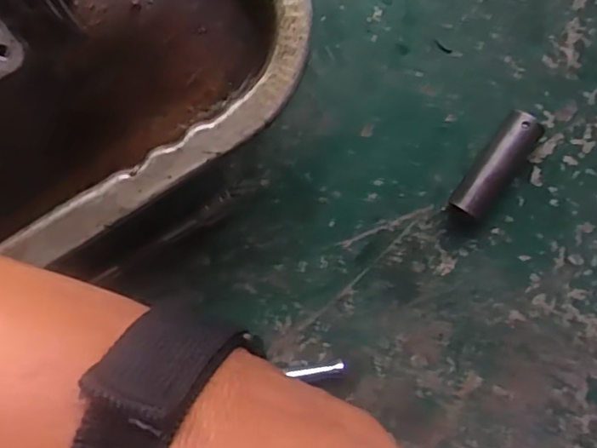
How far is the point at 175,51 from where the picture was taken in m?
0.420

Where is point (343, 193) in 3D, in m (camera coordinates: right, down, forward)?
(0.033, -0.022, 0.446)

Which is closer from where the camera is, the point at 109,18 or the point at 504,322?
the point at 109,18

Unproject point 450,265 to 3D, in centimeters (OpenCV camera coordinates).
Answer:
(11.3, 3.1, 45.8)

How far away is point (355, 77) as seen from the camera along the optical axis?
43.5 cm

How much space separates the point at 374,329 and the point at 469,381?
85 millimetres

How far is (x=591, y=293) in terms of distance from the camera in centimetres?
46.2

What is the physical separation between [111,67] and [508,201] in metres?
0.296

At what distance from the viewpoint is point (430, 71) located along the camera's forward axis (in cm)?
43.7

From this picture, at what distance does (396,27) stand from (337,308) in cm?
20.6

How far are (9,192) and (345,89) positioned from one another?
23.4 centimetres

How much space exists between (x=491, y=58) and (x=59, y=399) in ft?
1.274

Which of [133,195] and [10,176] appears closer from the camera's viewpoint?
[133,195]

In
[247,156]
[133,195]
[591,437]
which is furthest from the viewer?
[591,437]

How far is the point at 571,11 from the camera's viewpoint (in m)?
0.433

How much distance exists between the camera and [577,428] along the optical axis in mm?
477

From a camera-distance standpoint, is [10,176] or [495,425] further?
[495,425]

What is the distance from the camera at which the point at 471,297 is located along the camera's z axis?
460 mm

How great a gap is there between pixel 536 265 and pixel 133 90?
0.318 meters

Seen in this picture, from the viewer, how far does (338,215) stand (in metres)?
0.449

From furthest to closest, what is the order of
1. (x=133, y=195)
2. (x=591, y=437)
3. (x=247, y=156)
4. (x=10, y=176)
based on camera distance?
(x=591, y=437) > (x=247, y=156) > (x=10, y=176) > (x=133, y=195)

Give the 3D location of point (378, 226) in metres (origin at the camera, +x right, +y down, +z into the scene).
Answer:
(0.059, 0.002, 0.450)

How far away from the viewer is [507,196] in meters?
0.448
